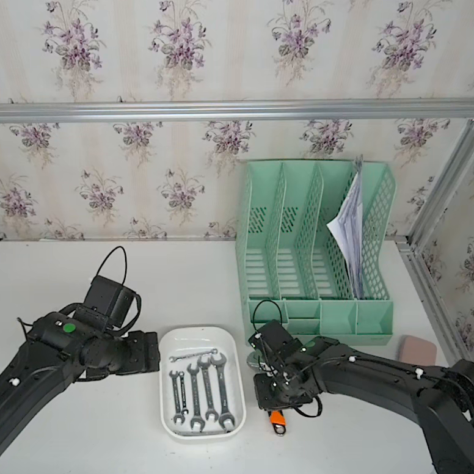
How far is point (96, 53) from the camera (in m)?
0.90
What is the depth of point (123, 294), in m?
0.64
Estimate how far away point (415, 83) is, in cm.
95.4
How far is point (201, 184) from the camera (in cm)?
115.7
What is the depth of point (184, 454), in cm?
86.3
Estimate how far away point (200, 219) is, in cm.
123.2
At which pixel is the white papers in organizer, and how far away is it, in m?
(347, 222), 0.885 m
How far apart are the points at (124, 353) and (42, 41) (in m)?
0.64
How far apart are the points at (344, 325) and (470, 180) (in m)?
0.47
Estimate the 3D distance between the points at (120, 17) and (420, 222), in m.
0.92
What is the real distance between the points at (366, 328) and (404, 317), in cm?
11.8
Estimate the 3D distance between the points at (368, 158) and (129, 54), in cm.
60.7
